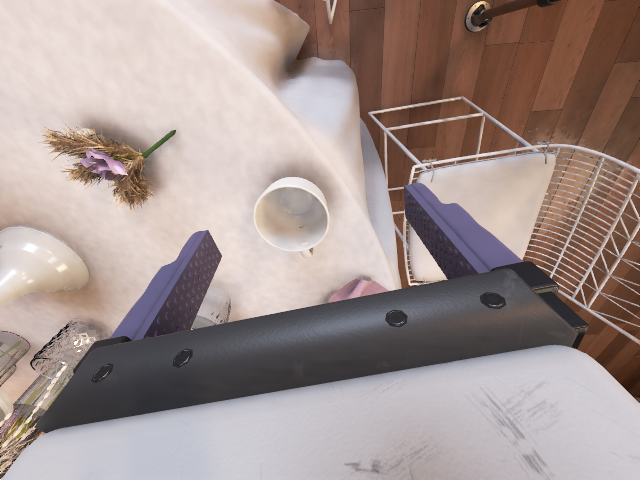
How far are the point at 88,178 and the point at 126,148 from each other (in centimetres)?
5.1

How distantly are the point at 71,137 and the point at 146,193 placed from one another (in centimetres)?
8.9

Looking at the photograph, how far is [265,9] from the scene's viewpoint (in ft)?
1.55

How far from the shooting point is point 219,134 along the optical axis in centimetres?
31.0

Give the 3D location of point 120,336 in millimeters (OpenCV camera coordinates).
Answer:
(-66, 32, 87)

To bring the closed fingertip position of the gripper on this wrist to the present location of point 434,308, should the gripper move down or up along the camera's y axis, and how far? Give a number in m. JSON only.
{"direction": "down", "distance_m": 0.025}

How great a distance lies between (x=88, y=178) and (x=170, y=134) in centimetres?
9.8

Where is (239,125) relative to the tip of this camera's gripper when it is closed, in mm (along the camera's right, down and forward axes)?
(-85, -121, 151)

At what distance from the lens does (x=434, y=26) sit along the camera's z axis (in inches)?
43.06

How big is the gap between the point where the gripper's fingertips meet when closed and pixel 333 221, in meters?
0.22

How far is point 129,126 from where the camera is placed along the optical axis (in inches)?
12.16

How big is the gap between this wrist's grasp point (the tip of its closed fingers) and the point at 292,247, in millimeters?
179

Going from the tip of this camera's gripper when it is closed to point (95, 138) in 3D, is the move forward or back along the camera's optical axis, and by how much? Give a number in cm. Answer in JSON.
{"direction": "forward", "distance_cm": 12.9}

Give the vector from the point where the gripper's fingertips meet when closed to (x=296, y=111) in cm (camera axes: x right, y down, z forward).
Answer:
(-2.2, -15.1, 17.9)

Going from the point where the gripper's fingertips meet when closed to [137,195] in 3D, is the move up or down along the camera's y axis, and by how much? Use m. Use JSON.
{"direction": "up", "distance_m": 0.041}

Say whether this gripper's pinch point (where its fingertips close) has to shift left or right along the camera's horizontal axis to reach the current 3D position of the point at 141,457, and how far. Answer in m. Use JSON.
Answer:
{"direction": "left", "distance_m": 0.023}

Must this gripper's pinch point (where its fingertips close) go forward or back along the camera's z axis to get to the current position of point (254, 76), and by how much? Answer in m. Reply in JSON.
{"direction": "forward", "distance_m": 0.127}

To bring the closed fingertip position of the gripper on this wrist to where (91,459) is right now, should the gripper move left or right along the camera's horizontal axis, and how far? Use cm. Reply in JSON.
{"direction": "left", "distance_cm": 3.3}

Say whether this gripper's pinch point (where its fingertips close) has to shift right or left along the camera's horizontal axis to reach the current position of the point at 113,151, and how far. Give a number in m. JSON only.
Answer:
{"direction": "left", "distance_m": 0.220}

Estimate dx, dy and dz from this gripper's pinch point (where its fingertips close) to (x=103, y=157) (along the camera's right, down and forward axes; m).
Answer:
(-0.217, -0.076, 0.122)
